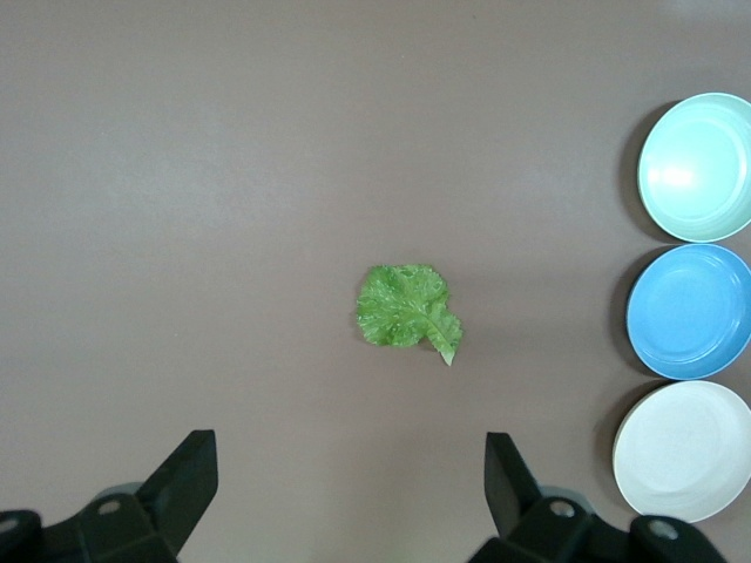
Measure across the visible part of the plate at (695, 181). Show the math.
Physical size ≈ 19.3 cm
Edges: (694, 96), (694, 241)
Size in the image = 241 − 96 = 145 px
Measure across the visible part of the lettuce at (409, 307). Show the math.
Physical size ≈ 14.3 cm
Edges: (360, 293), (458, 321)
Size in the image = √((458 − 360)² + (321 − 293)²) = 102 px
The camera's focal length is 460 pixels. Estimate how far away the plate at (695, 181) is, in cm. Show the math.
Depth = focal length × physical size ÷ size in the image = 460 × 19.3 ÷ 145 = 61.2 cm
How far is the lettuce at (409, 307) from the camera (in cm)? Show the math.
Depth = focal length × physical size ÷ size in the image = 460 × 14.3 ÷ 102 = 64.5 cm
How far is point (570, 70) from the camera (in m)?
0.61
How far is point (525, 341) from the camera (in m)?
0.66
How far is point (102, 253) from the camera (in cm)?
59.2
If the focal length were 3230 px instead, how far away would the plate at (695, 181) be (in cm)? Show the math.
Depth = focal length × physical size ÷ size in the image = 3230 × 19.3 ÷ 145 = 429.9 cm
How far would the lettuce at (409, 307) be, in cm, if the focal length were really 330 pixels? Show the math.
Depth = focal length × physical size ÷ size in the image = 330 × 14.3 ÷ 102 = 46.3 cm
